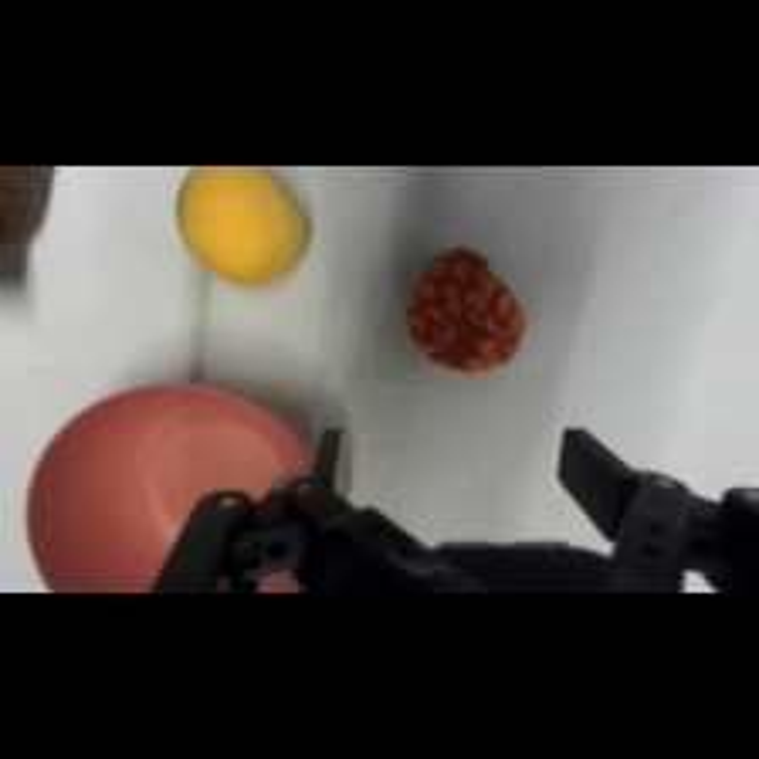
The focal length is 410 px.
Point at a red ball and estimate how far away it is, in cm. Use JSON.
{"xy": [465, 313], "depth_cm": 22.2}
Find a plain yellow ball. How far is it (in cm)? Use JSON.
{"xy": [242, 221], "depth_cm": 20.3}
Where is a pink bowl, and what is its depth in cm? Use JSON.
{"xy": [144, 493], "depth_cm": 28.1}
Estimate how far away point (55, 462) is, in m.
0.229
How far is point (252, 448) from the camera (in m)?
0.280
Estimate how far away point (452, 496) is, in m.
0.292
